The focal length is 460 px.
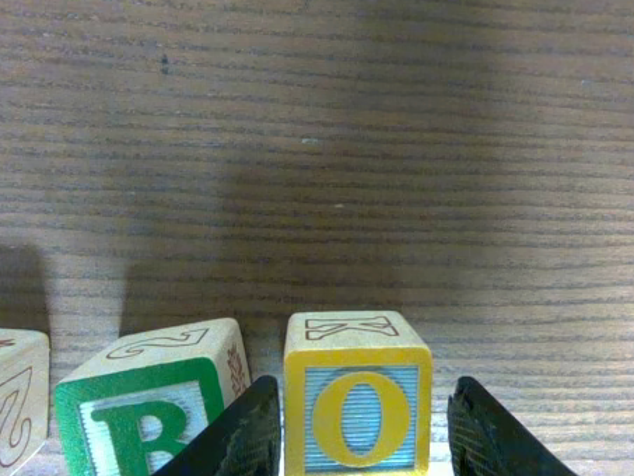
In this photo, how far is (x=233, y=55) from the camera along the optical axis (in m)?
0.112

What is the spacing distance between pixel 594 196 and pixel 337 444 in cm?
9.3

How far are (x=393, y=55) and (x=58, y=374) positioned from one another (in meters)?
0.114

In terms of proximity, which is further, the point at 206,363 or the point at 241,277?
the point at 241,277

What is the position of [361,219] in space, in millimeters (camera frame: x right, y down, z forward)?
(12, -5, 116)

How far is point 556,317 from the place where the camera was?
0.119 m

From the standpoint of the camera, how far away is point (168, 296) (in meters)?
0.116

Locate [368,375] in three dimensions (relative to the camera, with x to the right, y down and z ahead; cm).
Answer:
(1.0, 2.5, 8.2)

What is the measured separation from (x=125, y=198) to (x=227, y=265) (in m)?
0.029

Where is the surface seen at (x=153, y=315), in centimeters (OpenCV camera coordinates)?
(-4.0, 1.9, 11.6)

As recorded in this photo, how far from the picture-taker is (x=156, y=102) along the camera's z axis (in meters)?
0.112

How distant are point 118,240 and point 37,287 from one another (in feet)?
0.073

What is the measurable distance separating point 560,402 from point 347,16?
118 mm

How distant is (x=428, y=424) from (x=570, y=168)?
0.078 m

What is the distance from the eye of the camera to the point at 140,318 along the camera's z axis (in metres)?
0.116

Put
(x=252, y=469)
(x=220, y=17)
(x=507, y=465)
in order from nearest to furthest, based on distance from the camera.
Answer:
(x=507, y=465)
(x=252, y=469)
(x=220, y=17)

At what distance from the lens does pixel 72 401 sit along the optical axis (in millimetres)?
86

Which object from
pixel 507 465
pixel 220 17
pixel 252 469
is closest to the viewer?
pixel 507 465

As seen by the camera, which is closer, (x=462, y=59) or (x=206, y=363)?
(x=206, y=363)

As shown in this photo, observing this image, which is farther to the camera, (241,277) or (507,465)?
(241,277)

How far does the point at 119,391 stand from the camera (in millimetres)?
86

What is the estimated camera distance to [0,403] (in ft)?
0.322

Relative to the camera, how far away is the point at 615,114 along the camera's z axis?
0.115 meters
